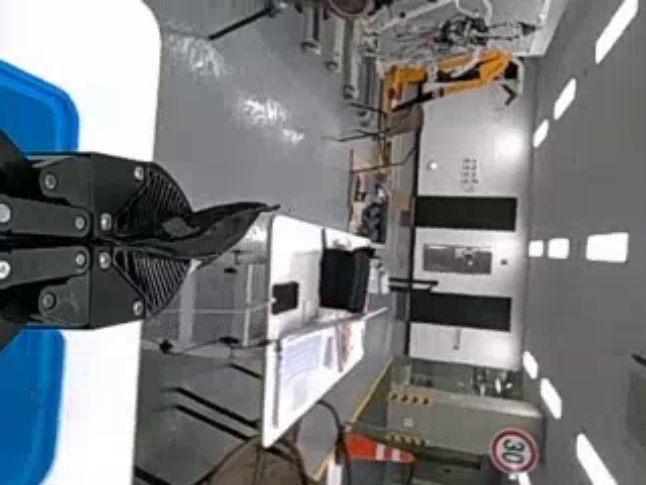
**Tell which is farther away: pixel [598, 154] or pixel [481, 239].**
pixel [481, 239]

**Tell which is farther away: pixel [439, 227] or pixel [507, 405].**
pixel [439, 227]

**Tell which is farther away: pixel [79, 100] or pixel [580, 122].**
pixel [580, 122]

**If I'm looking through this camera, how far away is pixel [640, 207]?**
3.88 m

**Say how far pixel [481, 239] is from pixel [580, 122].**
3.87 m

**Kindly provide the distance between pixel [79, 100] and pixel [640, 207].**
4.64 m

